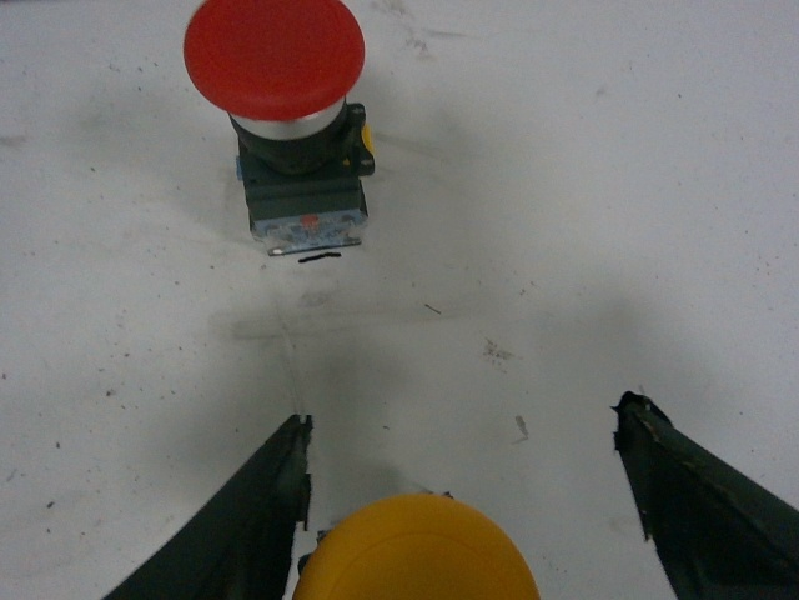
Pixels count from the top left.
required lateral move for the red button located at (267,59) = left
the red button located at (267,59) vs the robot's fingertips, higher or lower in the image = higher
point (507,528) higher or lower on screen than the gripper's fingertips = lower
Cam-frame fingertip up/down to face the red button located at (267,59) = up
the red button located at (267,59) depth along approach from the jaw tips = 4 cm
